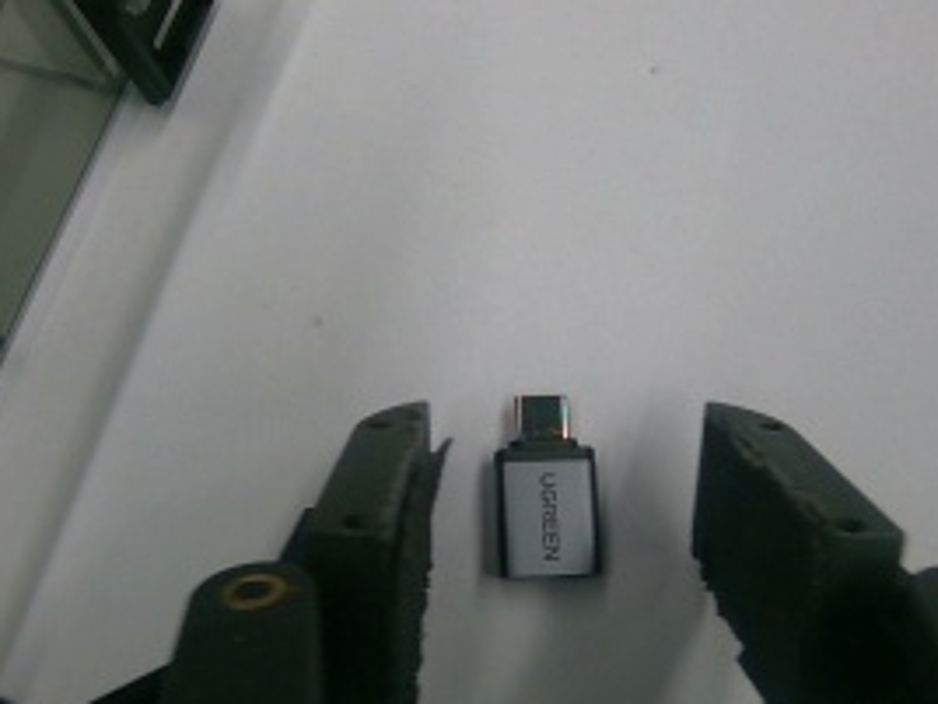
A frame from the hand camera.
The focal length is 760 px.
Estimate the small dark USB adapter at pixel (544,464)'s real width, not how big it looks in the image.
1.4 cm.
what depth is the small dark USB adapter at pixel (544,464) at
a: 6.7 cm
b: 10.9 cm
b: 10.9 cm
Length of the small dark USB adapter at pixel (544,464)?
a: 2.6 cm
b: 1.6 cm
a: 2.6 cm
